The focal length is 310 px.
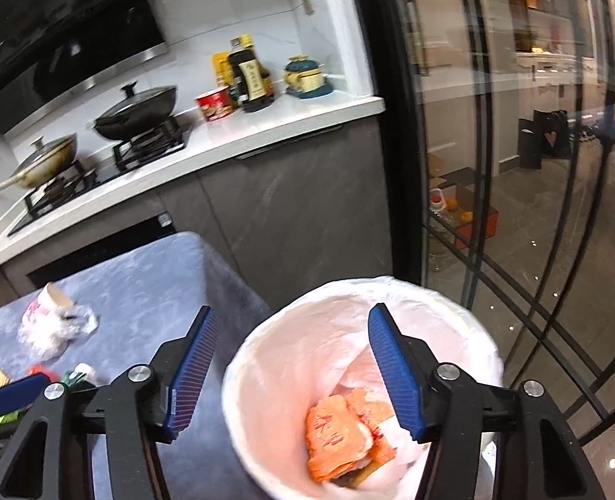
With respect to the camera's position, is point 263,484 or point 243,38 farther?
point 243,38

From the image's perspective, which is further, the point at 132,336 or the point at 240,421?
the point at 132,336

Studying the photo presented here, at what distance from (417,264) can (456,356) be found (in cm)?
73.1

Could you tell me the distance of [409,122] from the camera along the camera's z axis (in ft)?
2.39

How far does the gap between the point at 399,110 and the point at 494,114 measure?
1.095ft

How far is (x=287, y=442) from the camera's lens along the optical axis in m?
0.33

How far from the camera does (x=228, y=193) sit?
0.80 meters

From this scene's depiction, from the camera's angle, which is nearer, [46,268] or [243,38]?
[46,268]

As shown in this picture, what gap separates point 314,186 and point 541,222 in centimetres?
59.4

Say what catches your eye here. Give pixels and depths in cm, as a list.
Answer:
- orange plastic bag [336, 439]: 36.4 cm
- white-lined trash bin [466, 319]: 27.9 cm

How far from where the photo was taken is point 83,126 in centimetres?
100.3

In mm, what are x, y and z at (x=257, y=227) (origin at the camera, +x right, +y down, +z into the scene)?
(-141, -63, 876)

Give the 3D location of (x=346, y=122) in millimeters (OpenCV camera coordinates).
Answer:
(107, -340, 782)

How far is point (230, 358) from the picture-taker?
1.182 ft

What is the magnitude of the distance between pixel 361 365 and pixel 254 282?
2.011 ft

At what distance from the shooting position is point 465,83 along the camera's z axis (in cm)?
49.5

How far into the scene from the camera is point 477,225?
643 mm

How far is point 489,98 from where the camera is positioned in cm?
44.9
